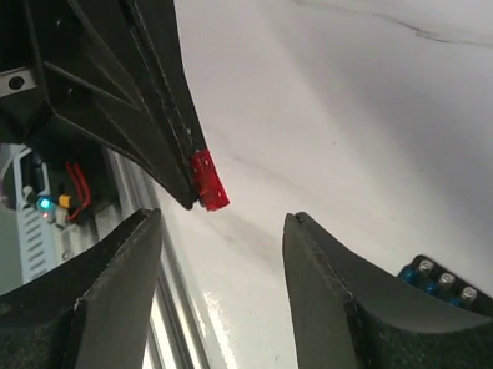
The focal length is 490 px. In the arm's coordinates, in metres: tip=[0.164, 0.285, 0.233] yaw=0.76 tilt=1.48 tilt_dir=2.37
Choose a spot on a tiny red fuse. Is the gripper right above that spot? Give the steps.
Tiny red fuse: pixel (215, 198)
Going straight down, the gripper lands at: (352, 364)
Error right in the picture ≈ -0.001 m
Error up in the picture ≈ 0.009 m
Picture right, in the arm's axes = (cos(yaw), sin(yaw)) = (cos(0.76), sin(0.76)) = (0.725, 0.689)
Picture up, in the arm's axes = (-sin(yaw), cos(yaw)) = (-0.689, 0.725)
Move = error right × picture right + error up × picture up = -0.001 × (0.725, 0.689) + 0.009 × (-0.689, 0.725) = (-0.007, 0.006) m
Goal = tip + move = (0.164, 0.285) + (-0.007, 0.006) = (0.157, 0.291) m
Distance to move = √((-0.007)² + 0.006²) = 0.009 m
Lined up (within 0.02 m)? 0.009 < 0.02, so yes
